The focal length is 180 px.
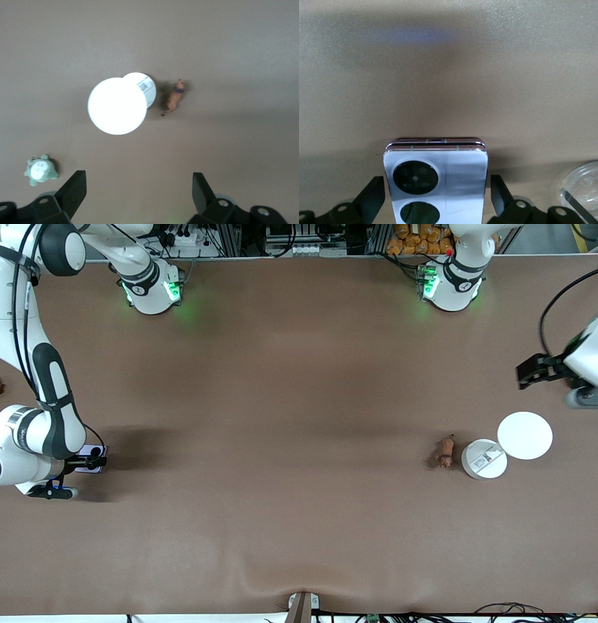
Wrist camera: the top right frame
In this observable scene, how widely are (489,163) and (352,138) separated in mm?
107

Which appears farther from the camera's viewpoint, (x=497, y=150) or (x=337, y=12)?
(x=497, y=150)

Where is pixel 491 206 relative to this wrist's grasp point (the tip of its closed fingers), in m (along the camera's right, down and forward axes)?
(0.049, 0.026, 0.001)

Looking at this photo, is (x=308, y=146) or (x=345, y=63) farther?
(x=308, y=146)

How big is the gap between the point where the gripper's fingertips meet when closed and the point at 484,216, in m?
0.059

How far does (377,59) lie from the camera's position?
0.111m

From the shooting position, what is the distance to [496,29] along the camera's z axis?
0.104 metres

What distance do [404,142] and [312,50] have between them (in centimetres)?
8.2

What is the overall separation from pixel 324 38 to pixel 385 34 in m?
0.037

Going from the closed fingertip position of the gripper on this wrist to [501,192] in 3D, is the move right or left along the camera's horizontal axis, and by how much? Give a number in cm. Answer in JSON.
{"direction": "right", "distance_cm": 4.5}

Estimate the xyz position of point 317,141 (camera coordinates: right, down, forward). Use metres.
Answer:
(-0.100, 0.021, 0.135)

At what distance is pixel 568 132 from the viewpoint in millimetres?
132

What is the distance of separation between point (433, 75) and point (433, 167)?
0.064 meters

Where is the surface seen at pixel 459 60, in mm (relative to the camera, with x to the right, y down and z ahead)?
(6, -32, 111)

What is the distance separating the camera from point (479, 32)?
0.105 metres

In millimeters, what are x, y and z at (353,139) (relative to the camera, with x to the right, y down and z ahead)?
(-72, 20, 135)

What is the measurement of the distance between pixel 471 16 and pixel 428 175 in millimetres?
108

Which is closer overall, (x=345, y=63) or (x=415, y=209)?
(x=345, y=63)

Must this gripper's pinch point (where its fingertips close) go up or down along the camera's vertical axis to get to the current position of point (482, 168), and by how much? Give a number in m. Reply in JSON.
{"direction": "up", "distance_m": 0.020}

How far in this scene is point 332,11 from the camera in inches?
3.95

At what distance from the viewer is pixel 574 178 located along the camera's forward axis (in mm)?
146

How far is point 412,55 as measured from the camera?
0.110m

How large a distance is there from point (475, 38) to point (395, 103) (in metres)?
0.066

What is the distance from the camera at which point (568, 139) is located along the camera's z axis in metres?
0.134

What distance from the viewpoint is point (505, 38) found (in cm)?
10.6
